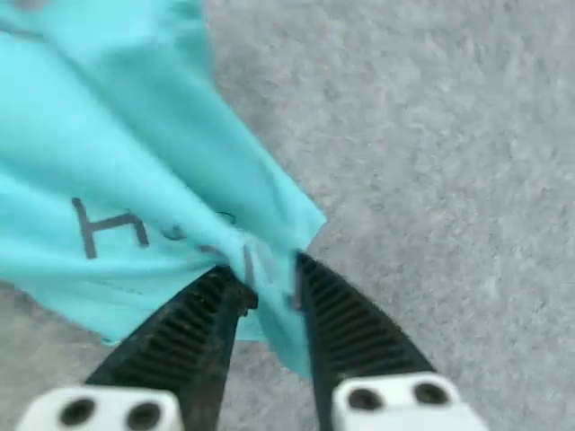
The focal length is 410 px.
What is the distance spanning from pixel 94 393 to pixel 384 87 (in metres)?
0.178

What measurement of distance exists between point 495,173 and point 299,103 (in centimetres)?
12.3

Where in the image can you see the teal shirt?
(136, 162)

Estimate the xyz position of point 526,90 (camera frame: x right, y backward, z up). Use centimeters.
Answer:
(13.5, -22.6, 6.6)

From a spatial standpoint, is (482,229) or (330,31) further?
(482,229)

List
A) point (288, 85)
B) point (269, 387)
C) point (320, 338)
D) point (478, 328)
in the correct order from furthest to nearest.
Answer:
point (478, 328) > point (269, 387) > point (288, 85) > point (320, 338)

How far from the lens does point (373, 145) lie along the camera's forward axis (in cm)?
20.5

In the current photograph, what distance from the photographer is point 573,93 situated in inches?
9.32

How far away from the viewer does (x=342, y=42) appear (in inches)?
7.44

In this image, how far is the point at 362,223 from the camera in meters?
0.212

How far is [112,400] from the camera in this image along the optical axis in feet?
0.238

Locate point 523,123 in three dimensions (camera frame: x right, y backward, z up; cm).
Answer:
(13.5, -23.0, 4.9)

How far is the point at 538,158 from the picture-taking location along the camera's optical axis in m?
0.238

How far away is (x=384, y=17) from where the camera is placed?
0.631 feet

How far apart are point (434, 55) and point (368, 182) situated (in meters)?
0.071

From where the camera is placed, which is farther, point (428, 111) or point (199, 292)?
point (428, 111)

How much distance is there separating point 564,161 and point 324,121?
0.158 meters

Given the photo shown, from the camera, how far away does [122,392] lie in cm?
7.5
